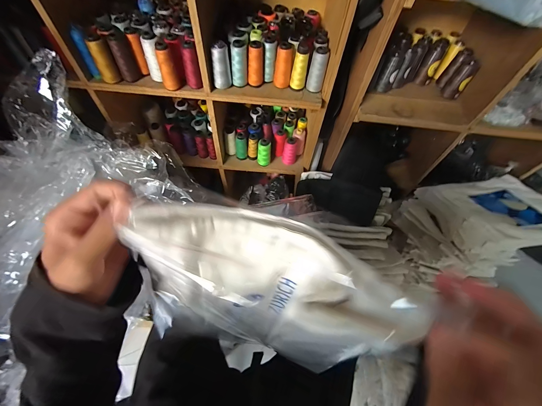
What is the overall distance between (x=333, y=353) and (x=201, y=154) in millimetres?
828

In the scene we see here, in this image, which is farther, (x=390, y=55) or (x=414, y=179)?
(x=414, y=179)

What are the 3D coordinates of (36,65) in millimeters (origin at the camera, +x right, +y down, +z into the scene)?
(-535, -313, 556)

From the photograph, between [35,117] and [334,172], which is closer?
[35,117]

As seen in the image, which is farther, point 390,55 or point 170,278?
point 390,55

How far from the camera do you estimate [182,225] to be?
0.620 ft

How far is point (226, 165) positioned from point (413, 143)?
75.8cm

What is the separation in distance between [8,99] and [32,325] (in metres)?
0.654

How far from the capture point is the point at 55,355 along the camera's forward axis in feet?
0.690

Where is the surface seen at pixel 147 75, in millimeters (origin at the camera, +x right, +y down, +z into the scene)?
(-354, -365, 698)

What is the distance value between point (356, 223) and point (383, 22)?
21.96 inches

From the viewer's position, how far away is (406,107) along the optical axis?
2.359ft

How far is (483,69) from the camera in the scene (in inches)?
27.03

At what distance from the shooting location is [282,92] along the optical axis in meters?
0.719

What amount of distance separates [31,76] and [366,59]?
805mm

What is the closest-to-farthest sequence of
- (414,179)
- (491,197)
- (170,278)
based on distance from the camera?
(170,278), (491,197), (414,179)

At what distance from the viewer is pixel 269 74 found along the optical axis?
0.708 metres

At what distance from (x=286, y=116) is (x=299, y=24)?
12.60 inches

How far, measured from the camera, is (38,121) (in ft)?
1.969

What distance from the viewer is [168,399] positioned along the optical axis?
0.404 meters

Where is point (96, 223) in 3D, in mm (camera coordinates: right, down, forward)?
(-132, 16, 185)

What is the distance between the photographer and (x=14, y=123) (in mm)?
570

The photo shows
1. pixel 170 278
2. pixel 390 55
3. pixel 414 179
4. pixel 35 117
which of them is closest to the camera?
pixel 170 278
